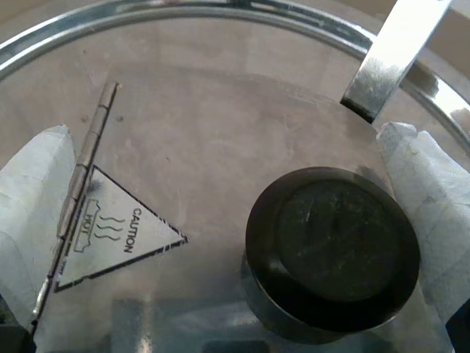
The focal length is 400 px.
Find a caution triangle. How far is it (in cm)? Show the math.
Location: (124, 235)
Edge pixels: (78, 283), (141, 202)
Span in the image = sqrt((141 - 78)^2 + (283 - 202)^2) = 103 px
Physical span ≈ 3.3 cm
Depth = focal length * physical span / span in the image = 400 * 3.3 / 103 = 12.8 cm
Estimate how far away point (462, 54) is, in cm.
17.5
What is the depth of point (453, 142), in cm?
15.5
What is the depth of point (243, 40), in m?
0.180
